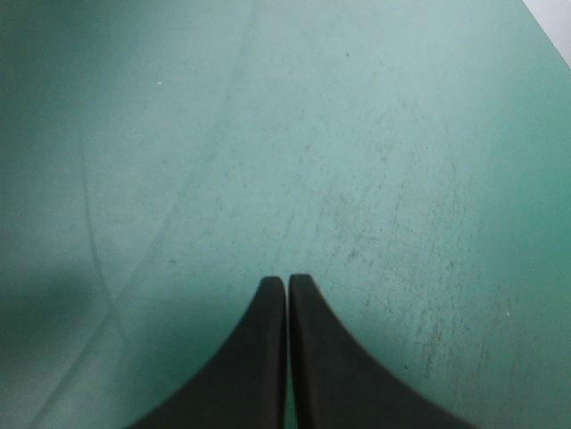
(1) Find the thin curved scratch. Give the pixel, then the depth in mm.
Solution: 94,251, 202 mm
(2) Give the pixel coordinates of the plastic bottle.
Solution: not in frame
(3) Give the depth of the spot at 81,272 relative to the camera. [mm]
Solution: 198
